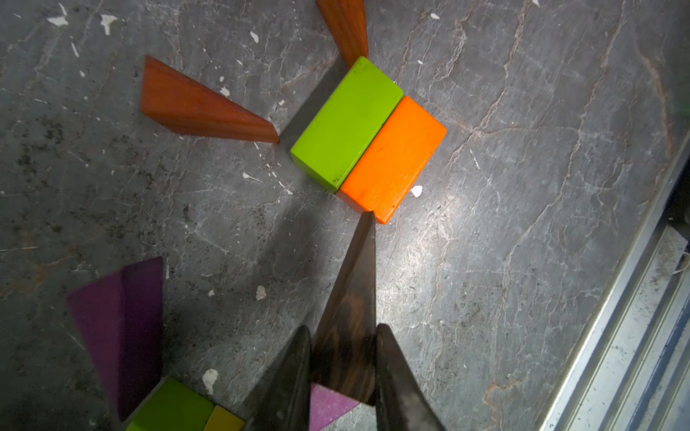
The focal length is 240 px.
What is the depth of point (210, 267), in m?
0.14
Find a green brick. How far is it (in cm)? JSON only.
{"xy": [348, 119], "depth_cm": 11.9}
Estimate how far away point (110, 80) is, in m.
0.13
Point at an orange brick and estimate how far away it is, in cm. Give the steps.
Position in the image: (393, 157)
Opposite edges: (369, 145), (418, 177)
Span in pixels = sqrt((418 - 369)**2 + (177 - 145)**2) = 59 px
Actual span ~ 2.9 cm
Depth = focal length * actual span / span in pixels = 240 * 2.9 / 59 = 11.8 cm
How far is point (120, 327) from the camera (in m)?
0.10
